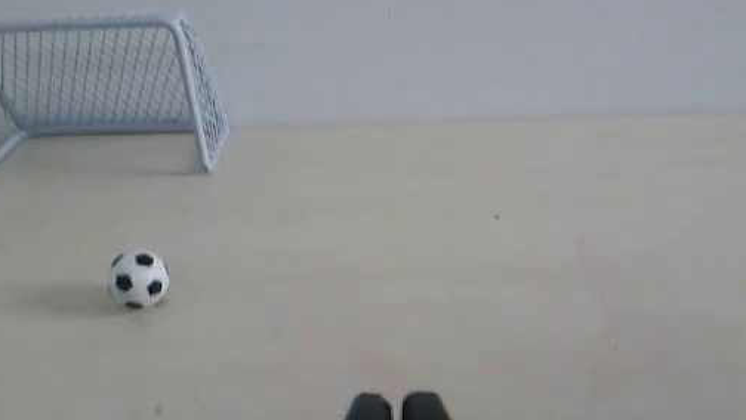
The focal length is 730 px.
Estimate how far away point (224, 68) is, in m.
0.651
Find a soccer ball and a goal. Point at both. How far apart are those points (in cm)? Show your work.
Soccer ball: at (138, 277), depth ≈ 43.7 cm
Goal: at (80, 80), depth ≈ 64.8 cm
Offset in the image plane ≈ 20.8 cm
Depth offset = 64.8 − 43.7 = 21.1 cm
Distance = √(offset in the image plane² + depth offset²) = √(20.8² + 21.1²) = 29.6 cm
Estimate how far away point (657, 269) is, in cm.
47.1
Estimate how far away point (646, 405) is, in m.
0.375
